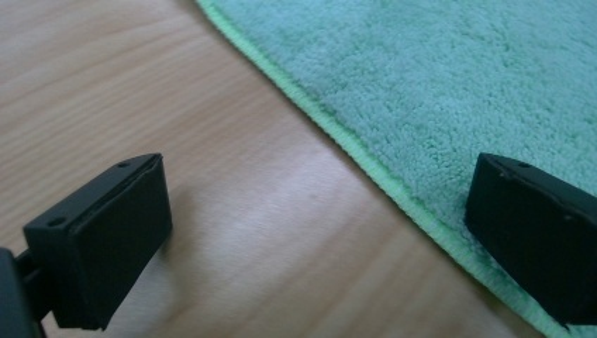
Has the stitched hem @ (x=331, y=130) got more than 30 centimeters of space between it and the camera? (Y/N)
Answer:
N
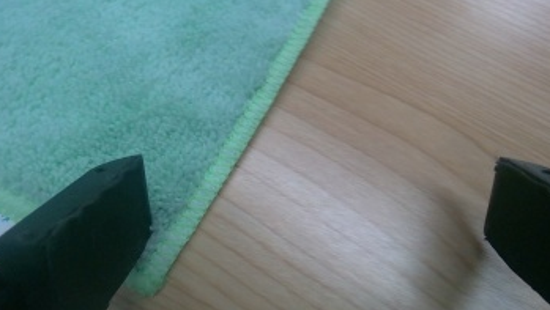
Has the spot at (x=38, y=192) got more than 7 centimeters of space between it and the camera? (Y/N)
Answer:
Y
